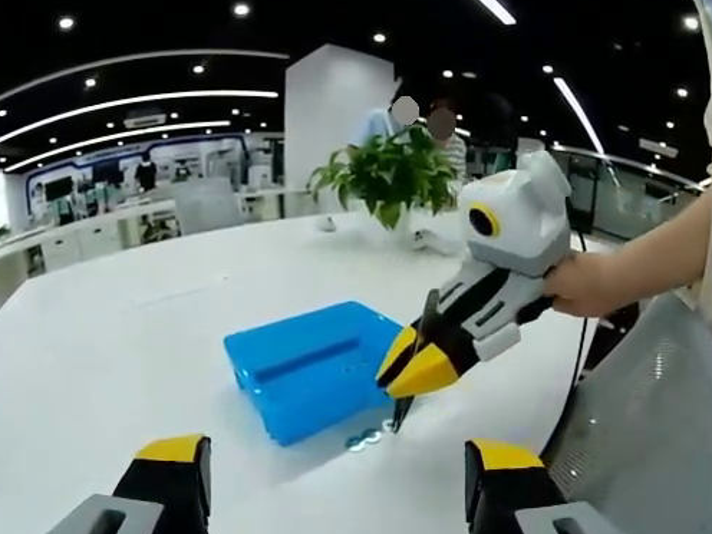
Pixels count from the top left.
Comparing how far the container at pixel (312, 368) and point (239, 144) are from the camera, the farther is point (239, 144).
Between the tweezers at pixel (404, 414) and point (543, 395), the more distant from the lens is point (543, 395).
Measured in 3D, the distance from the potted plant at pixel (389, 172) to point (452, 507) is 672 mm.
